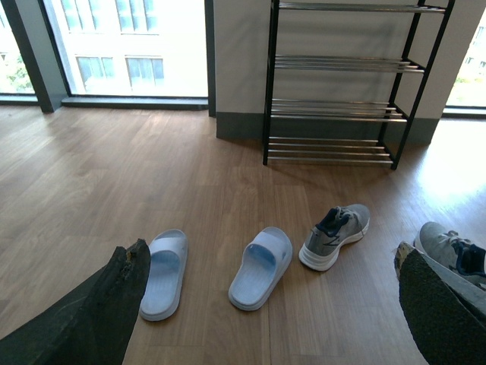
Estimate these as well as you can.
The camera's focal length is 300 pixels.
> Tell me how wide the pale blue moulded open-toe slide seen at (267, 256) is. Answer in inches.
Around 3.9 in across.
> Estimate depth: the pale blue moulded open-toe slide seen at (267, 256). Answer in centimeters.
I'd estimate 71.2 cm.
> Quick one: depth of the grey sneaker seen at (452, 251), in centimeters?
About 70.6 cm.
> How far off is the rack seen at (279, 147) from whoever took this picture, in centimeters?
Looks like 125.7 cm.
